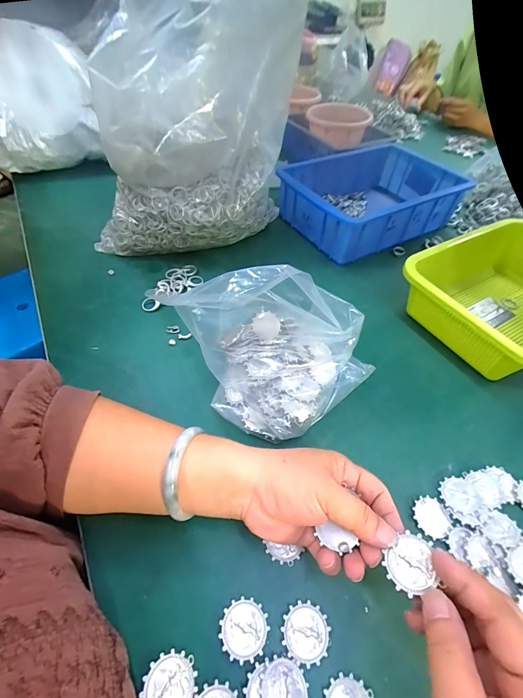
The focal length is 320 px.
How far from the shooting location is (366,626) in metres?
0.23

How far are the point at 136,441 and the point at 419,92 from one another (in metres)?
1.31

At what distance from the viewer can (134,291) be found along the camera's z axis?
1.448 ft

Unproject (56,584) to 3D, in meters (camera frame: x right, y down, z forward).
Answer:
(-0.116, 0.133, 0.179)

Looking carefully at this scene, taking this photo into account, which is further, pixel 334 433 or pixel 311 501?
pixel 334 433

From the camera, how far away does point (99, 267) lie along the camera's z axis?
1.573 feet

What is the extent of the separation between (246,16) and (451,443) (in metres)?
0.53

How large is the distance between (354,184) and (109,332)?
572mm

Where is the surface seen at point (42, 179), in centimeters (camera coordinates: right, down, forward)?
(-43.4, -33.7, 62.9)

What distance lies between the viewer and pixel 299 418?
0.29m

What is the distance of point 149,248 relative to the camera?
18.83 inches

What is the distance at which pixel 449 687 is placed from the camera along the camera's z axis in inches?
5.84

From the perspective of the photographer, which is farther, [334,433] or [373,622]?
[334,433]

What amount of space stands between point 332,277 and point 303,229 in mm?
127

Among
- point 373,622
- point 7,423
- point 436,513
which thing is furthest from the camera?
point 436,513

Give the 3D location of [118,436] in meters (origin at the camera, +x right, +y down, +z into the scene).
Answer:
(-0.108, 0.067, 0.241)

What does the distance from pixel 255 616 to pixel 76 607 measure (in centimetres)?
12.2

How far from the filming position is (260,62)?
1.223ft

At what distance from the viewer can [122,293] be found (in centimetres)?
43.9

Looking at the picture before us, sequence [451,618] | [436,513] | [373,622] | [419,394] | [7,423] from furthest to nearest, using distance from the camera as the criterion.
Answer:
[419,394] > [436,513] > [373,622] > [7,423] > [451,618]

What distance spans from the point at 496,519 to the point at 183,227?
18.12 inches

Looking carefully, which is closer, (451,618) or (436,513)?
(451,618)

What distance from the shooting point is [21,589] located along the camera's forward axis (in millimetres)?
162
